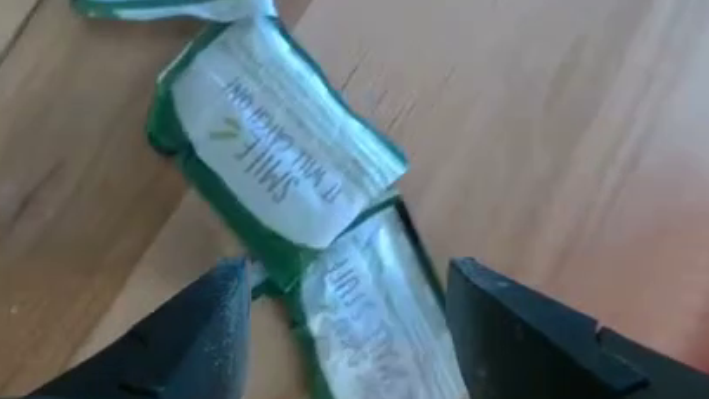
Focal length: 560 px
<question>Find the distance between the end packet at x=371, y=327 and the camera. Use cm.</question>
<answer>approx. 12.0 cm</answer>
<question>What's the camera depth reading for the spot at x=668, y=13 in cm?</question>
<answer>approx. 14.9 cm</answer>
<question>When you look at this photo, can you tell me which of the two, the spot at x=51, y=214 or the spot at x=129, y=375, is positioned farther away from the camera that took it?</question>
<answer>the spot at x=51, y=214</answer>
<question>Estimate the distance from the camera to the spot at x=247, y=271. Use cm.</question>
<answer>approx. 10.3 cm</answer>
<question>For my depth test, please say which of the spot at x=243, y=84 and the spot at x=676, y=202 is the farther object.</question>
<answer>the spot at x=676, y=202</answer>
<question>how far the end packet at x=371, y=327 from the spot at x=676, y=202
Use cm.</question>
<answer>approx. 8.7 cm</answer>
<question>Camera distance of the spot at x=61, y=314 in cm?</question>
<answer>approx. 10.2 cm</answer>
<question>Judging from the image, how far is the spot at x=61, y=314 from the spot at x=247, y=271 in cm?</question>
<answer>approx. 3.7 cm</answer>
